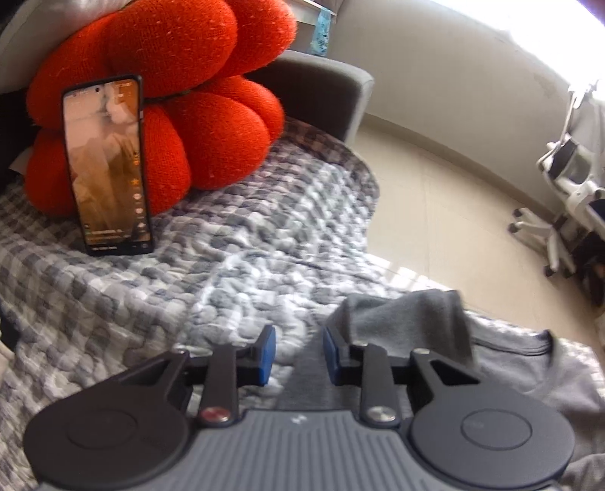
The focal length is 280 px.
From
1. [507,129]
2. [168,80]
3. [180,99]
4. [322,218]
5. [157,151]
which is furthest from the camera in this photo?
[507,129]

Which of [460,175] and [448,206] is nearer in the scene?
[448,206]

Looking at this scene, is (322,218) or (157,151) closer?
(157,151)

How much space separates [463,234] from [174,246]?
119.7 cm

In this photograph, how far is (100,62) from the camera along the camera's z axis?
142 millimetres

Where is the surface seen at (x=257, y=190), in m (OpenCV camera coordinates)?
(-0.047, -0.089, 0.318)

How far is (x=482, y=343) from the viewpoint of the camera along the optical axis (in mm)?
217

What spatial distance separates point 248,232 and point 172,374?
8.07 inches

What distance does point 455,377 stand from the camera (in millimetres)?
80

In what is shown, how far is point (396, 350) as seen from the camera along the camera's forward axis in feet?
0.583

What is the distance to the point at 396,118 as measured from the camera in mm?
1620

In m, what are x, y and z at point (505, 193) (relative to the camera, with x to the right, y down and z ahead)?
(1.531, -0.545, 1.627)

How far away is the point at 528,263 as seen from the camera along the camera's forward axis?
1081mm

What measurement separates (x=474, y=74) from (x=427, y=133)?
56.5 centimetres

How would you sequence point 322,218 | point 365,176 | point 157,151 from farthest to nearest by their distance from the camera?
point 365,176
point 322,218
point 157,151

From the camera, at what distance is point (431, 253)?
94.4cm

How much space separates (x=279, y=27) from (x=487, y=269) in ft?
3.666

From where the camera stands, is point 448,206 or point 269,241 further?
point 448,206

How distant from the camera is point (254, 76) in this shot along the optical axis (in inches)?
15.06

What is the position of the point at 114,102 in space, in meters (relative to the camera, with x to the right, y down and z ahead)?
(-0.136, -0.122, 0.150)

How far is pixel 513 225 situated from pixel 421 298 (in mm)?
1501

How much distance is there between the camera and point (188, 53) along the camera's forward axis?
6.62 inches

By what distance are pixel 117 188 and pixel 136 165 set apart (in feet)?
0.085
